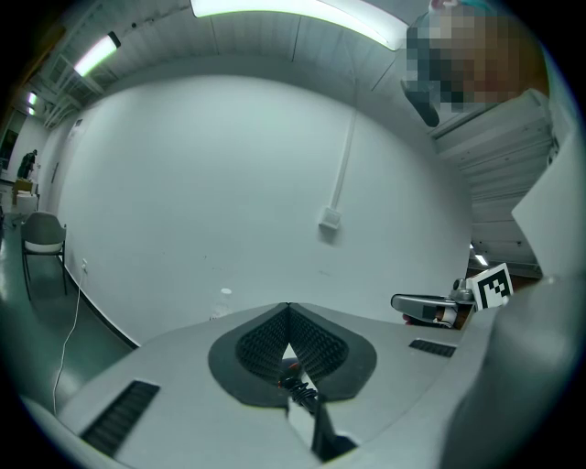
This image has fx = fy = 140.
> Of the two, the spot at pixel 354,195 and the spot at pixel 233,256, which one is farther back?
the spot at pixel 354,195
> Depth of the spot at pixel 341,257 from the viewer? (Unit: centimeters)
68.3 centimetres
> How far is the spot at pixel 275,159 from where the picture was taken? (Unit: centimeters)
64.7 centimetres
